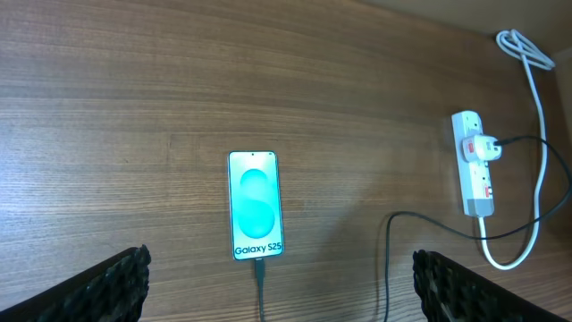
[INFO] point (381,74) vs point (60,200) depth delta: 21.5 cm.
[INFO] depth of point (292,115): 45.1 cm.
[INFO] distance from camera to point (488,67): 66.5 cm.
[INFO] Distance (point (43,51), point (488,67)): 83.0 cm.
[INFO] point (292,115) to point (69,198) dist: 30.6 cm.
